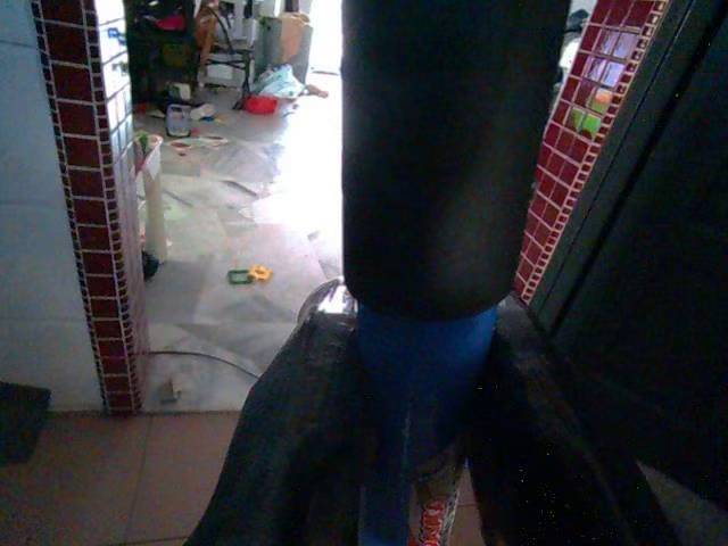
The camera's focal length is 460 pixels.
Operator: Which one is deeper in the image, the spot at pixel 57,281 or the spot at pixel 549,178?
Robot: the spot at pixel 549,178
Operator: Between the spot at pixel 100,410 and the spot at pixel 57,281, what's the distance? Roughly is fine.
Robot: 31 cm
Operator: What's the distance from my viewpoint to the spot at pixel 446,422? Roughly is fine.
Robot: 7 cm
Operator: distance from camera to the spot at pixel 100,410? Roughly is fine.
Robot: 94 cm
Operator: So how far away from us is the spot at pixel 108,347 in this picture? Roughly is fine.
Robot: 86 cm
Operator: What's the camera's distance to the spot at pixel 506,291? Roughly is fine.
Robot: 6 cm
